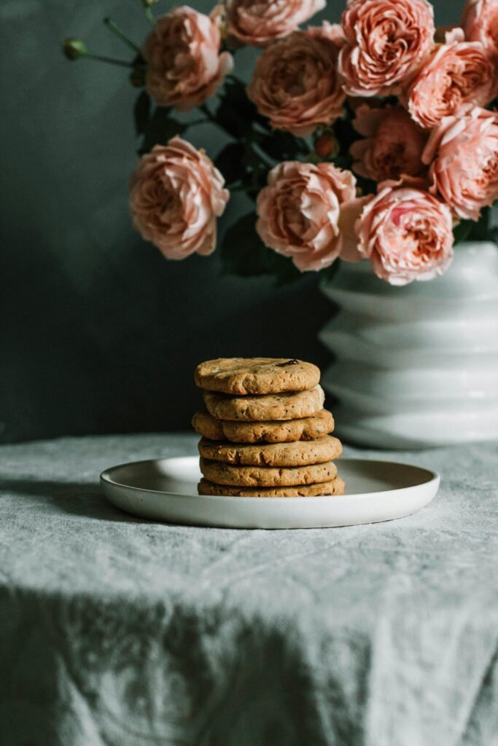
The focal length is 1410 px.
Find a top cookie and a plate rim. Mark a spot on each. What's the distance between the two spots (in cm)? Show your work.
Top cookie: at (256, 375), depth ≈ 73.8 cm
Plate rim: at (285, 499), depth ≈ 70.8 cm
Difference across the image ≈ 6.4 cm
Depth difference = 73.8 − 70.8 = 3.0 cm
Straight-line distance = √(difference across the image² + depth difference²) = √(6.4² + 3.0²) = 7.1 cm
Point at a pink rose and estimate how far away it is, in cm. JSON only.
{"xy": [178, 199], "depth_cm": 92.2}
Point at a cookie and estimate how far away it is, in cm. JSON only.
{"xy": [275, 492], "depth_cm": 73.0}
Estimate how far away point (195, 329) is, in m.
1.165
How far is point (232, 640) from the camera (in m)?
0.611
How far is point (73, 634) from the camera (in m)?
0.629
